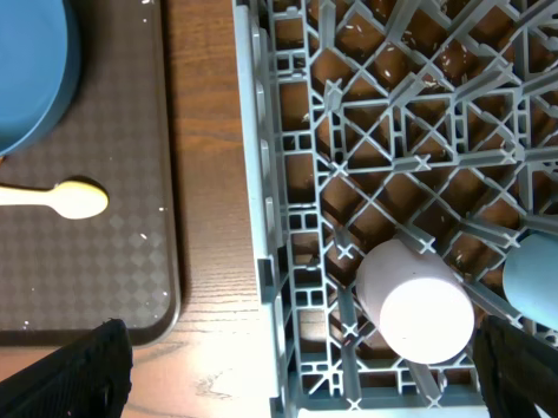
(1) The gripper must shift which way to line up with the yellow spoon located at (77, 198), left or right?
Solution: The yellow spoon located at (77, 198)? left.
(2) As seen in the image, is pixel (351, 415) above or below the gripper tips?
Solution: Pixel (351, 415) appears below the gripper tips in the image.
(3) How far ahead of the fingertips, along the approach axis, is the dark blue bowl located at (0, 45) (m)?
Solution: That'd be 0.304 m.
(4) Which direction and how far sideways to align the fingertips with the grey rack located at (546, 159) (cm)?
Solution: I'd say 19.8 cm right.
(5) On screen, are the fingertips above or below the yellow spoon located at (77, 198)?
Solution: The fingertips appear below the yellow spoon located at (77, 198) in the photo.
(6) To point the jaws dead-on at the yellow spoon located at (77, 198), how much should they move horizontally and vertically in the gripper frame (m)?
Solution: To center the yellow spoon located at (77, 198) on the tool axis, the gripper moves 0.202 m left and 0.064 m down.
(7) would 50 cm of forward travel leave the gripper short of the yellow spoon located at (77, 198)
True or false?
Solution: false
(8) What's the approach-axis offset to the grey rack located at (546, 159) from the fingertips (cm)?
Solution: The grey rack located at (546, 159) is 22.0 cm ahead.
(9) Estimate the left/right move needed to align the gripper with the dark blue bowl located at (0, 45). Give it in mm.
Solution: Should be 272 mm left.
